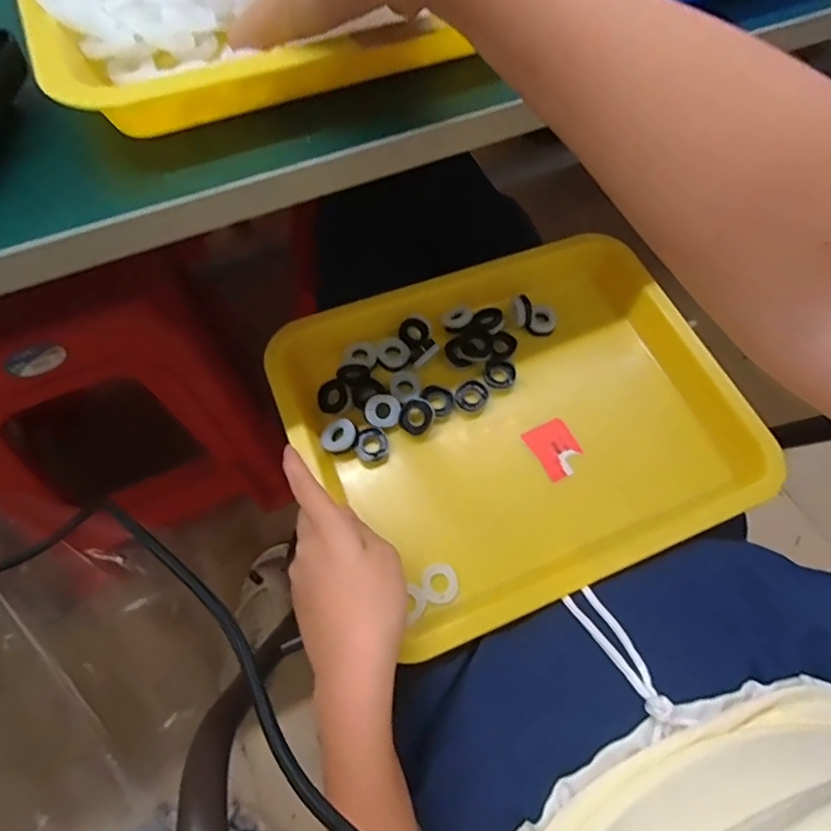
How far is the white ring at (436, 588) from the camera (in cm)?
36.0
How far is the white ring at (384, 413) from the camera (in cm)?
39.9
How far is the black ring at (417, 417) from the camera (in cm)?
40.1
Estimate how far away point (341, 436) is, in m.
0.389
